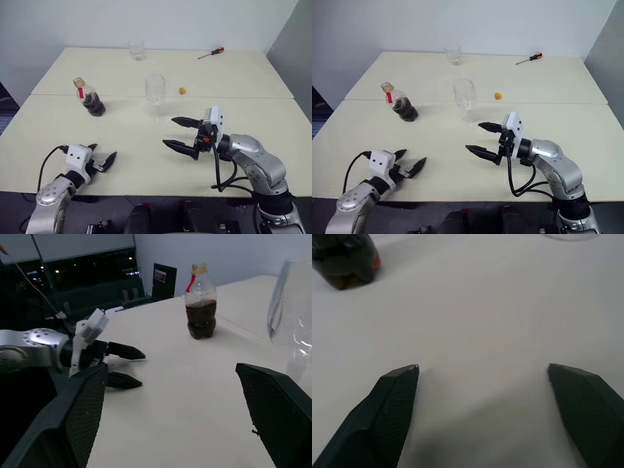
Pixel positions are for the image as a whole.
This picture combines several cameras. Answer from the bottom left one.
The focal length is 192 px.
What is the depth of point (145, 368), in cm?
37.6
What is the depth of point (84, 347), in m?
0.31
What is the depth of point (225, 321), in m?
0.49
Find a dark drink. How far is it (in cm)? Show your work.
Position in the image: (200, 321)
Endpoints: (200, 263), (200, 337)
Apparent span = 337 - 263 = 74 px
True span: about 15.4 cm
Depth = focal length * true span / apparent span = 192 * 15.4 / 74 = 40.0 cm
